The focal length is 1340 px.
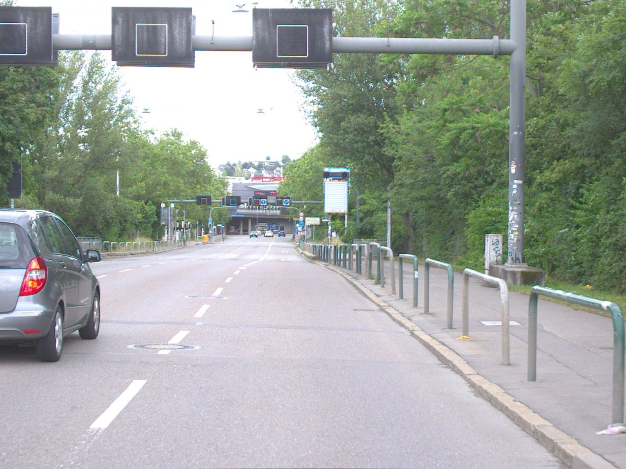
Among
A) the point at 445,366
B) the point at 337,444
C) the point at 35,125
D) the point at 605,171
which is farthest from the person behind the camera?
the point at 35,125

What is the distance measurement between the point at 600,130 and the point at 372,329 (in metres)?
8.33

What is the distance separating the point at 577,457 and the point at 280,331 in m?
10.3

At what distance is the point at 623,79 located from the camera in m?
23.6

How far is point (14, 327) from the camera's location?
12439 millimetres

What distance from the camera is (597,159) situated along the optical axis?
102 feet

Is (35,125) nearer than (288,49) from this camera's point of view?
No

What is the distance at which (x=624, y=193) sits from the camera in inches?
1030

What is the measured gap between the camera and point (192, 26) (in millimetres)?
30116

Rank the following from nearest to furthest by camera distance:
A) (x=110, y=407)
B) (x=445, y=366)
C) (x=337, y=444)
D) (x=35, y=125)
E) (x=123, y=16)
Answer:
1. (x=337, y=444)
2. (x=110, y=407)
3. (x=445, y=366)
4. (x=123, y=16)
5. (x=35, y=125)

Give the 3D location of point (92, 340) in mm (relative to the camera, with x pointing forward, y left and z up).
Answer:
(15407, 2531, -1209)

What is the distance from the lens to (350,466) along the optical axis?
859 cm

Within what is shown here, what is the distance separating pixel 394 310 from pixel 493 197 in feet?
73.2

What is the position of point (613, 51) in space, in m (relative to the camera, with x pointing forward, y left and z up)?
(22.57, -5.04, 3.05)

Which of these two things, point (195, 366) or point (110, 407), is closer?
point (110, 407)

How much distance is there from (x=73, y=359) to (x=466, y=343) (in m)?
4.97

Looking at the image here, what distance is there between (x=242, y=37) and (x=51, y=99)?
31.5m

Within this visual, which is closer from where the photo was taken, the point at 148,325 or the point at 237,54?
the point at 148,325

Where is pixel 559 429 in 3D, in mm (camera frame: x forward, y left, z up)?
(9738, -1788, -1405)

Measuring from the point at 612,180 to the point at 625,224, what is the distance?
1.11 metres

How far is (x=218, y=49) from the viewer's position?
30.5m

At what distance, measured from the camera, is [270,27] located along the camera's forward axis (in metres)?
30.1

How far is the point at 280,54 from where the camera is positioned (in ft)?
99.1
